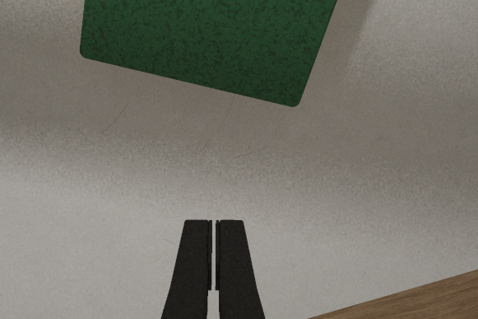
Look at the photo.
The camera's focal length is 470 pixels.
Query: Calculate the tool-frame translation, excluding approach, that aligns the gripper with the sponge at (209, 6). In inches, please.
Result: About 0.1 inches left and 1.3 inches up.
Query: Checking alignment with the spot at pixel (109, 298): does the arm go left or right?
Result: Left, judging by the image.
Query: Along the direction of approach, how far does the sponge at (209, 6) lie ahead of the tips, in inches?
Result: Around 4.1 inches to go.
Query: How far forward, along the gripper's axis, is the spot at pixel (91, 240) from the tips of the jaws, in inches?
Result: The spot at pixel (91, 240) is 5.3 inches ahead.
